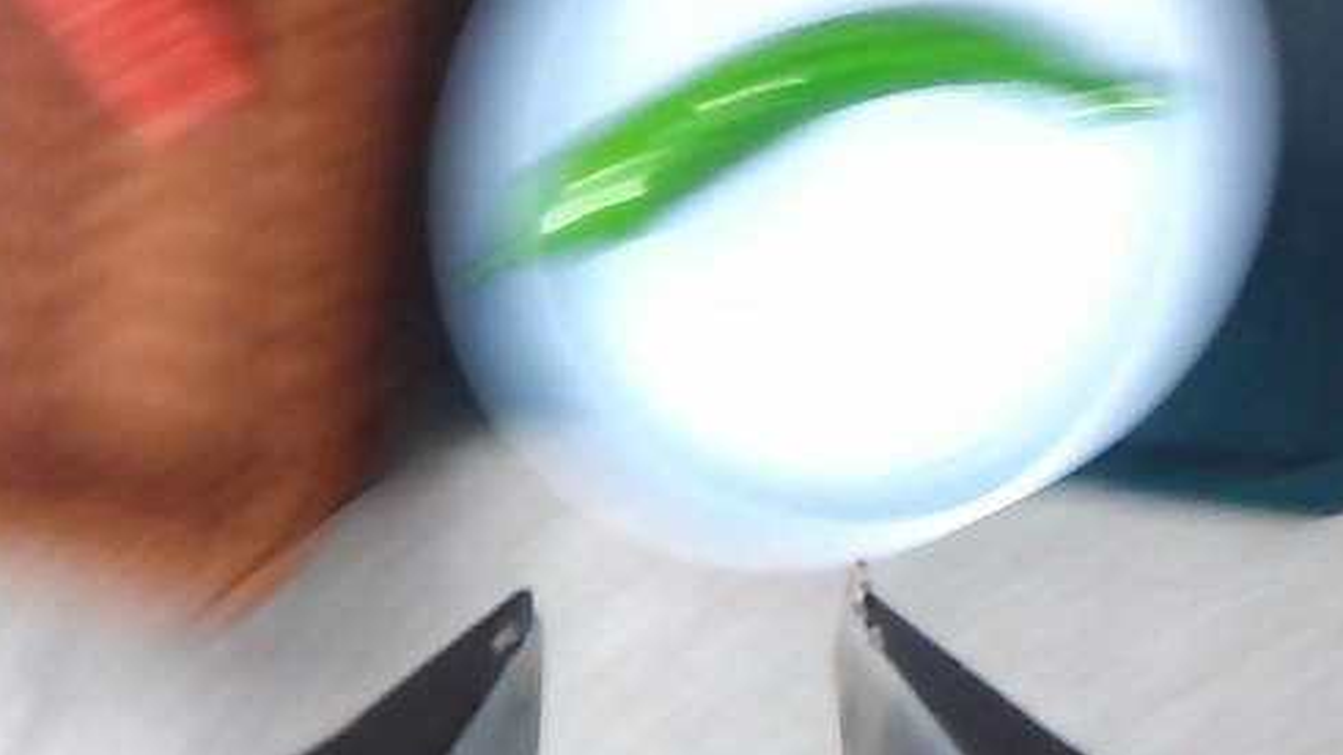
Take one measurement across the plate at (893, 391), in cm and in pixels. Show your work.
Actual span ≈ 24.0 cm
Edges: (433, 205), (1272, 116)
Span in pixels = √((1272 − 433)² + (205 − 116)²) = 844 px
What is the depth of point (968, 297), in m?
0.307
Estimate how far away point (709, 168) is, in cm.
32.7
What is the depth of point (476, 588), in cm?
38.1
